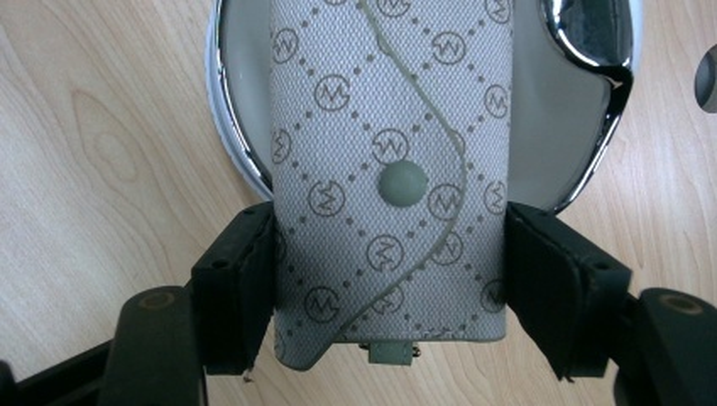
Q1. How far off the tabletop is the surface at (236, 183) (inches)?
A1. It's 0.0 inches up.

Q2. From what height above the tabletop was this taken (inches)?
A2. It's 7.7 inches up.

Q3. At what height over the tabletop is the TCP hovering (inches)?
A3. The drop is 3.7 inches.

